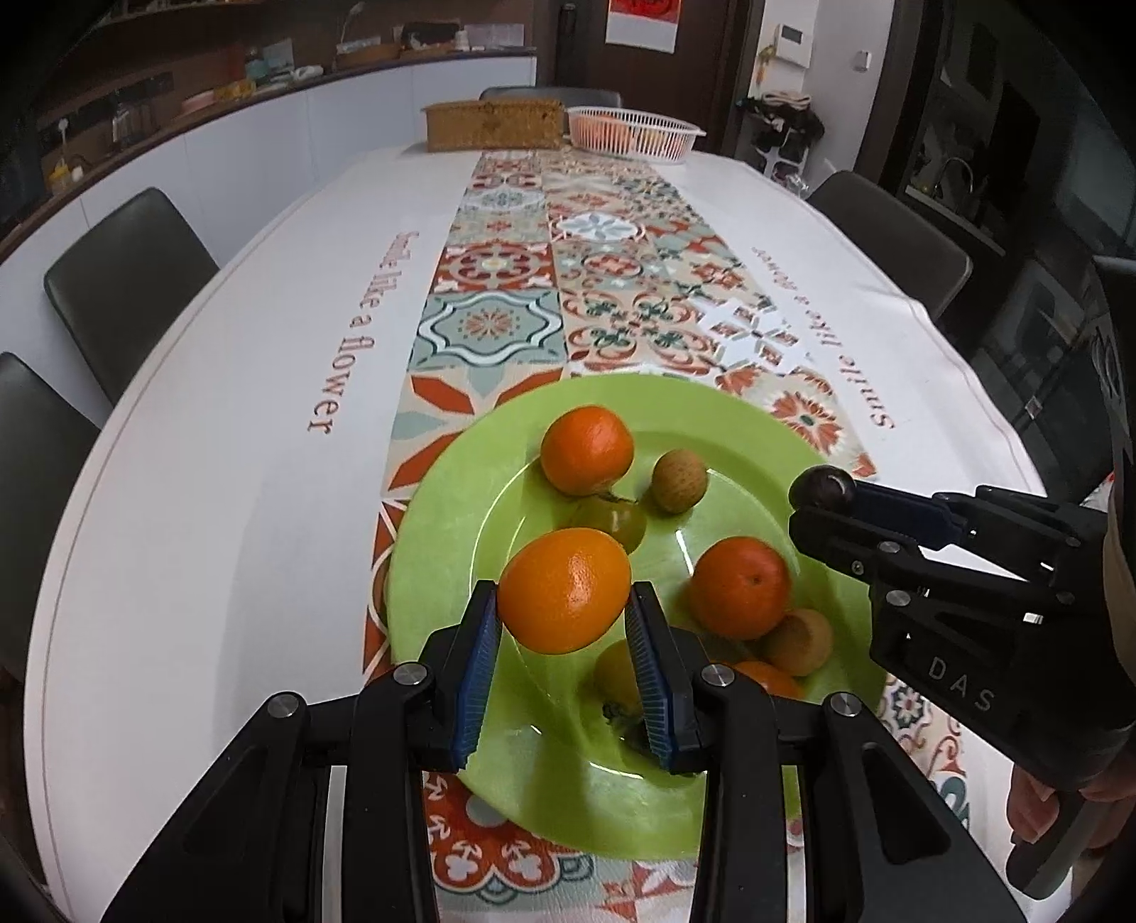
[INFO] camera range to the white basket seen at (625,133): 59.8 centimeters
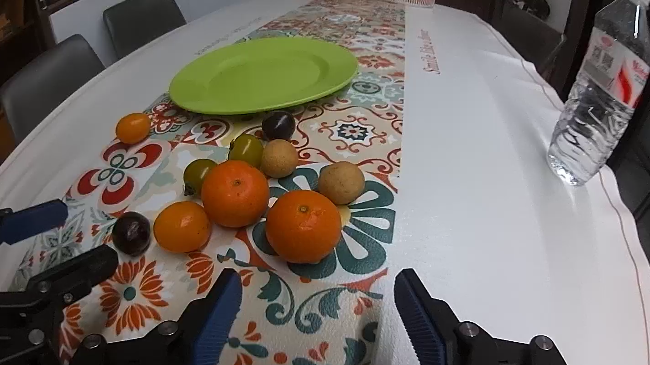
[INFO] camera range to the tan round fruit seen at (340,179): 17.0 centimeters
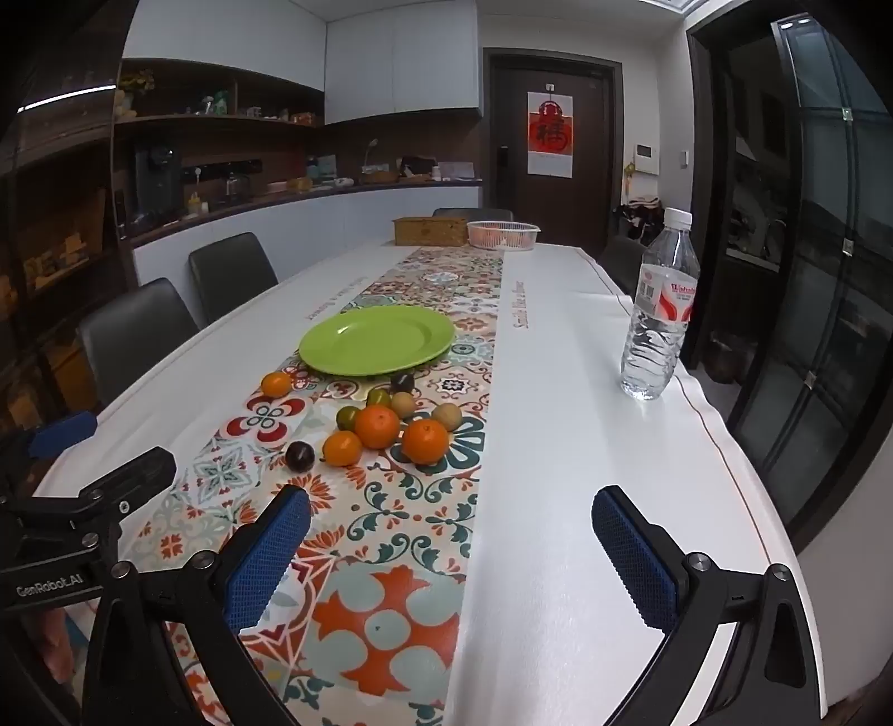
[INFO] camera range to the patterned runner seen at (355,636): 16.5 centimeters
